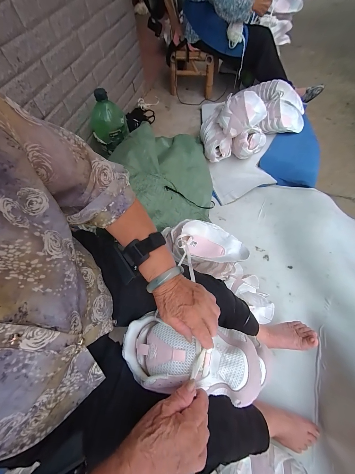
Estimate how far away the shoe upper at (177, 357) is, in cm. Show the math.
Edge pixels: (122, 341), (266, 376)
Physical span ≈ 24.8 cm
Span in pixels = sqrt((266 - 122)^2 + (376 - 341)^2) = 148 px
Focal length ≈ 190 px
Depth = focal length * physical span / span in pixels = 190 * 24.8 / 148 = 31.8 cm
